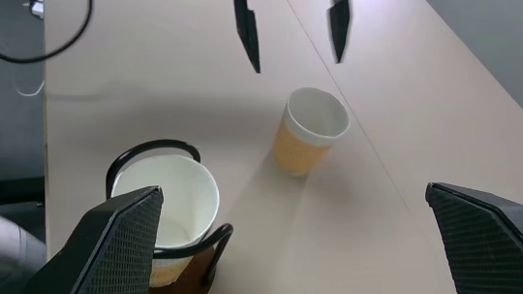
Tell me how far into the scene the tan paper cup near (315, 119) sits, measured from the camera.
44.3 centimeters
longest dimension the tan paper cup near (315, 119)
9.7 centimeters
